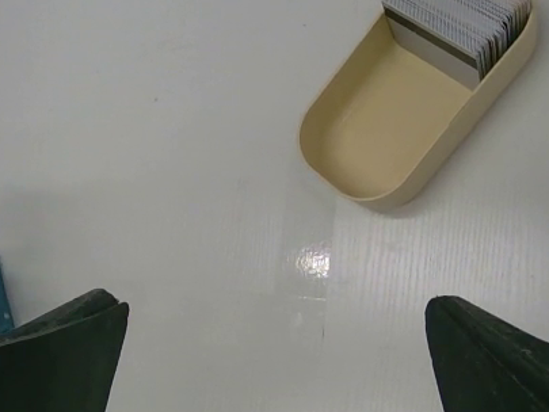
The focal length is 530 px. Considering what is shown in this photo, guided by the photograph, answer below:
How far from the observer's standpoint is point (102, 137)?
588 millimetres

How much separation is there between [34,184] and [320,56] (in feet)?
1.241

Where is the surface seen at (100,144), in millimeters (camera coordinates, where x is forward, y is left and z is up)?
(587, 189, 67)

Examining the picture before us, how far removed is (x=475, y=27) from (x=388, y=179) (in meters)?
0.121

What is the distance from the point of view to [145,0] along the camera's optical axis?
603 mm

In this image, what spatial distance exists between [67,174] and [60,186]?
0.053 feet

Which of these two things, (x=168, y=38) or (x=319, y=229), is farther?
(x=168, y=38)

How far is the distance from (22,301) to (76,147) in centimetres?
18.5

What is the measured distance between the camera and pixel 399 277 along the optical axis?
38.9cm

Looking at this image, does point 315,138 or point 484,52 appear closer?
point 484,52

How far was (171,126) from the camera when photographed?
539 mm

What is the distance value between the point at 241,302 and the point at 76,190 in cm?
25.7

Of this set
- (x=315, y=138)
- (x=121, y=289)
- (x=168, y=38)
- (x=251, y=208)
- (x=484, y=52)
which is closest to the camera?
(x=484, y=52)

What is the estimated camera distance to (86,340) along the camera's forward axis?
4.70 inches

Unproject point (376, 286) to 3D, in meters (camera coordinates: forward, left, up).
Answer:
(0.395, -0.076, -0.061)

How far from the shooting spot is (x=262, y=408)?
1.374ft

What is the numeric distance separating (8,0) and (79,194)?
1.170ft

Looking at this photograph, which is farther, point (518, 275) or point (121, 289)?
point (121, 289)

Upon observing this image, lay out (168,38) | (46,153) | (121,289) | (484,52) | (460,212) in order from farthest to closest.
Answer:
(46,153) > (168,38) > (121,289) > (460,212) > (484,52)

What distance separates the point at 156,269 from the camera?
507mm

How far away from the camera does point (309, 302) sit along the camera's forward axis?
420 millimetres

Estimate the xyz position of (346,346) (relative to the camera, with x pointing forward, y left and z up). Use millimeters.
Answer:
(396, -54, -106)

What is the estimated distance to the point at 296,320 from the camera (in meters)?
0.422
